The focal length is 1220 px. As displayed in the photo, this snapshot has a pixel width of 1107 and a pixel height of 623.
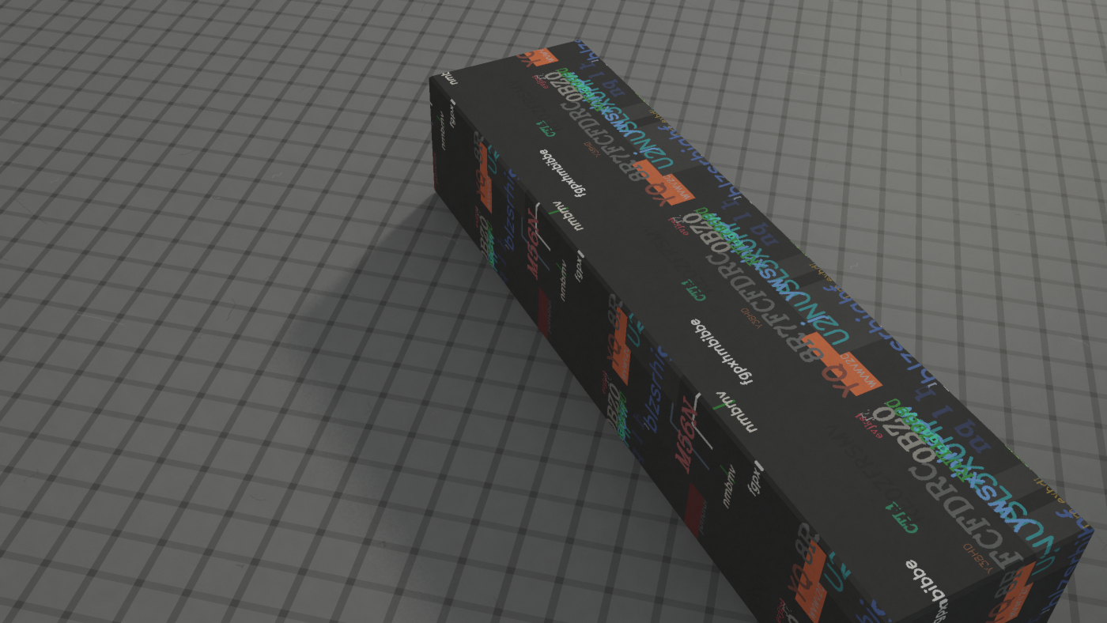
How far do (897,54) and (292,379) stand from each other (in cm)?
25.3

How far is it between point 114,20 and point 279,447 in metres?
0.222

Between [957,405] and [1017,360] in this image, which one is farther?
[1017,360]

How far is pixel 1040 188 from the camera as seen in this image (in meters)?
0.379

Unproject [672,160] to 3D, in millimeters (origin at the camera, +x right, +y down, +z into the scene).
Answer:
(31, -39, 315)

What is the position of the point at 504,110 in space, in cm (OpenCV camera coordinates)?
(-1.3, -5.4, 33.0)

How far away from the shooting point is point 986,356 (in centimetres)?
32.2

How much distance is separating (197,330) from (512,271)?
85 mm

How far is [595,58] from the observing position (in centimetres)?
35.2

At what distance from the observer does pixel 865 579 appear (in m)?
0.219

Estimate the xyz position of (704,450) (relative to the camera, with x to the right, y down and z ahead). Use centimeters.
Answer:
(3.2, 2.9, 25.7)

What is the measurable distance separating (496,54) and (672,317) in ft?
0.624

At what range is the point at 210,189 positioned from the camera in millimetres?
368

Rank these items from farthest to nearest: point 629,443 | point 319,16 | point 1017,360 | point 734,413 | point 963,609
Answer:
point 319,16, point 1017,360, point 629,443, point 734,413, point 963,609

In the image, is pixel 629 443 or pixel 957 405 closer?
pixel 957 405

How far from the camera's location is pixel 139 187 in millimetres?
367

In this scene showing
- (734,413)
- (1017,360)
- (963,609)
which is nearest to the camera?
(963,609)

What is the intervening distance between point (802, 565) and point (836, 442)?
0.026 m

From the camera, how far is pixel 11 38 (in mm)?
430

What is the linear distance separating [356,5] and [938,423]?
289 mm

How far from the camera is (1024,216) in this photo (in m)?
0.368

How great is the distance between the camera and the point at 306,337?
1.052 ft

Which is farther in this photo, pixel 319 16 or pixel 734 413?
pixel 319 16
